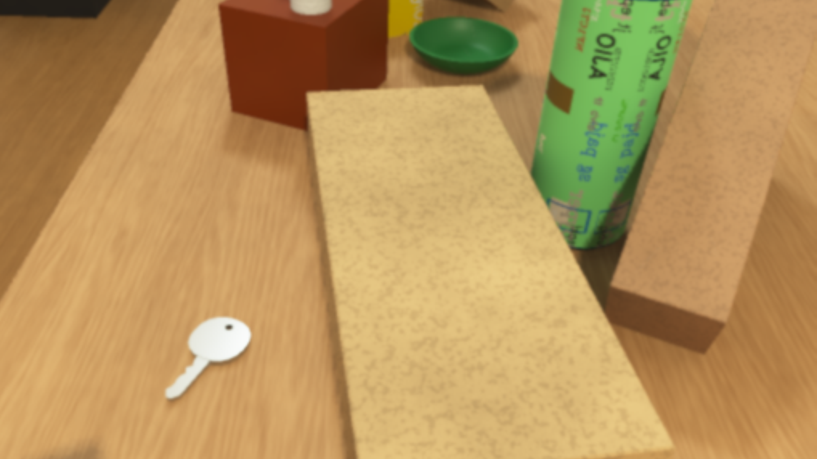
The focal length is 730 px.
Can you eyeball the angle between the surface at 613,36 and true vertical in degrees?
about 0 deg
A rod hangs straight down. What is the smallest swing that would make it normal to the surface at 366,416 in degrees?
about 0 deg
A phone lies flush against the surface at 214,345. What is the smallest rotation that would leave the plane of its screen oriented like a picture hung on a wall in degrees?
about 90 deg
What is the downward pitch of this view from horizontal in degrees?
about 37 deg
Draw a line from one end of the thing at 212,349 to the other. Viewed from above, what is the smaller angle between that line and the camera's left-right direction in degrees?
about 67 deg
